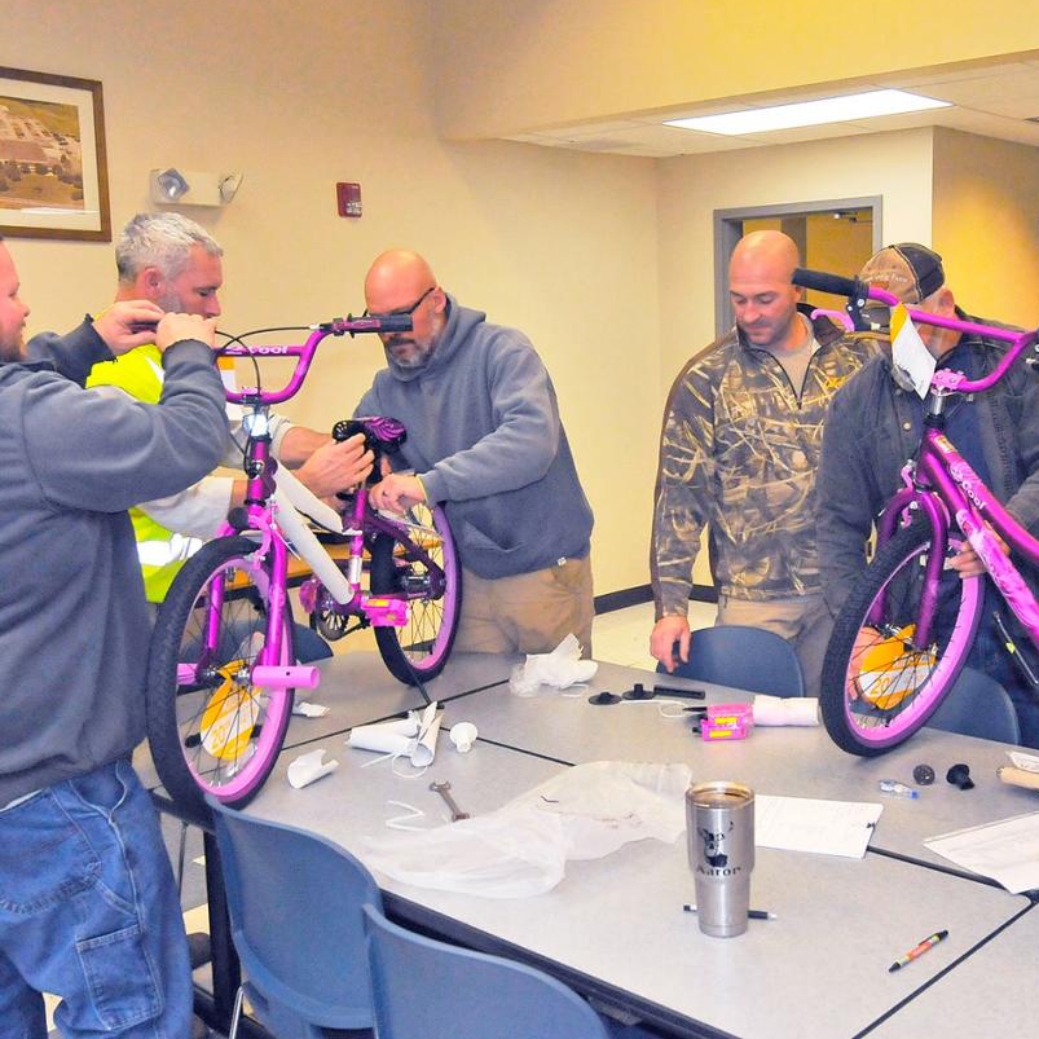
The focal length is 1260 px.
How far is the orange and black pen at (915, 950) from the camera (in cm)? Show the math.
Edges: (888, 971), (947, 929)
Physical size across the view ~ 9.3 cm
Size in pixels = sqrt((947 - 888)**2 + (971 - 929)**2) = 72 px
Distance = focal length * physical size / size in pixels = 1260 * 9.3 / 72 = 162.8 cm
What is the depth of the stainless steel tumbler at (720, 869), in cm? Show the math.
Edges: (720, 782), (720, 938)
Physical size across the view ~ 20.7 cm
Size in pixels = 938 - 782 = 156 px
Distance = focal length * physical size / size in pixels = 1260 * 20.7 / 156 = 167.2 cm
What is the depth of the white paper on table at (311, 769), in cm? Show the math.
Edges: (288, 783), (337, 759)
Physical size across the view ~ 10.2 cm
Size in pixels = sqrt((337 - 288)**2 + (783 - 759)**2) = 55 px
Distance = focal length * physical size / size in pixels = 1260 * 10.2 / 55 = 233.7 cm
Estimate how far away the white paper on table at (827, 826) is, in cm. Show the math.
Edges: (754, 823), (874, 831)
Physical size across the view ~ 19.3 cm
Size in pixels = sqrt((874 - 754)**2 + (831 - 823)**2) = 120 px
Distance = focal length * physical size / size in pixels = 1260 * 19.3 / 120 = 202.7 cm
